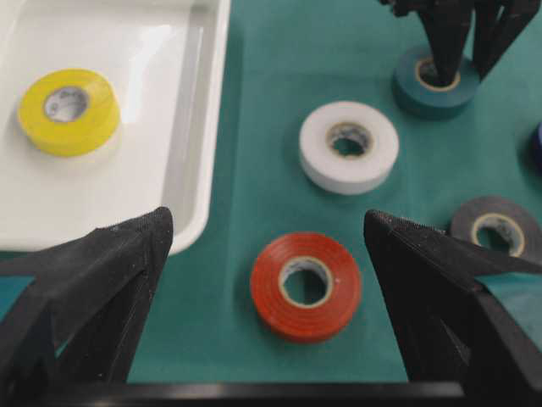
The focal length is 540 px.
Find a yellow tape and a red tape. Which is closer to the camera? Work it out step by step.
Yellow tape: pixel (69, 110), depth ≈ 43.6 cm
Red tape: pixel (303, 324), depth ≈ 34.5 cm
Compare the depths: 34.5 < 43.6
Closer to the camera: red tape
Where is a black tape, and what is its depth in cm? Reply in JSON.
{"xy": [497, 214], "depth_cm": 38.8}
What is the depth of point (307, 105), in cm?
45.6
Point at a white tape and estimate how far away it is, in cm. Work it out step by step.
Pixel: (347, 171)
Opposite edges: (300, 148), (398, 148)
Apparent size = 398 - 300 = 98 px
True size ≈ 7.5 cm
Depth = focal length · true size / apparent size = 540 · 7.5 / 98 = 41.3 cm
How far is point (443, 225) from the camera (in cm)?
40.4
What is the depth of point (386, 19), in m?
0.51
